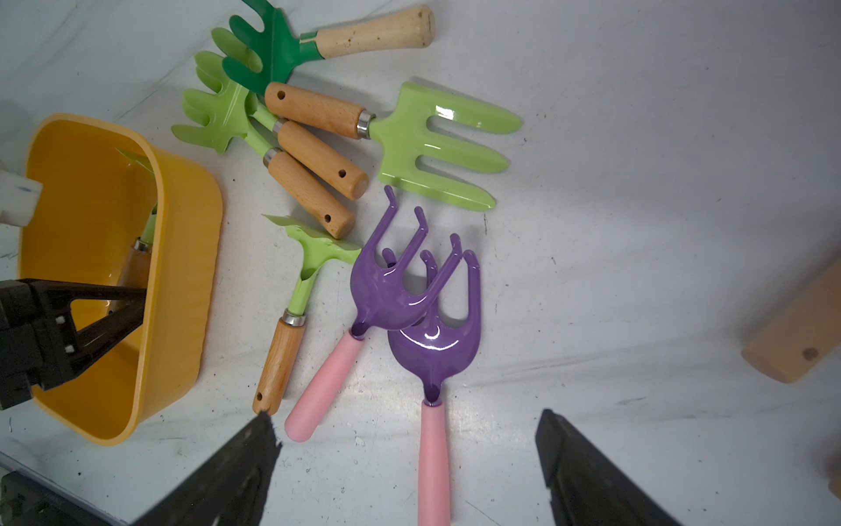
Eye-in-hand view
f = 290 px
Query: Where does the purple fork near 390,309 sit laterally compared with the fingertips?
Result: It comes to 1.6 centimeters left.
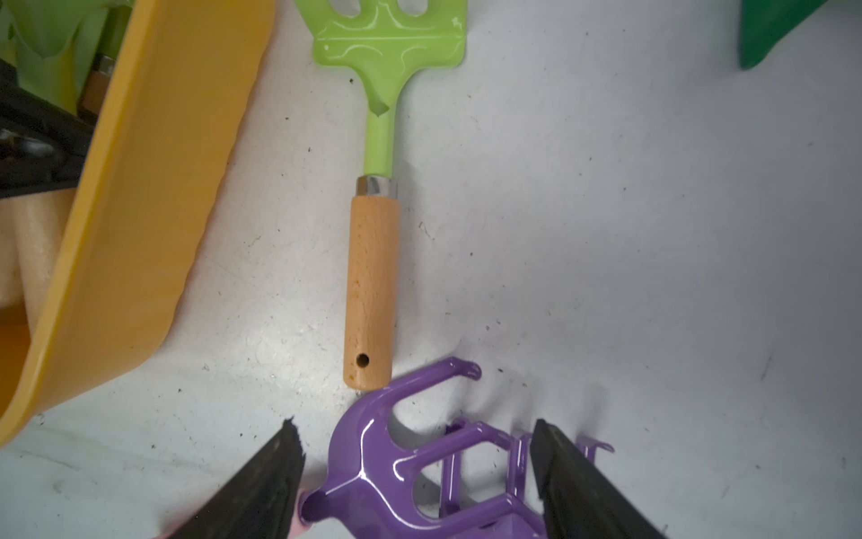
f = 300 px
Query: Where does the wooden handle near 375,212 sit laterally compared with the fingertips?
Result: It comes to 2.0 centimeters left.
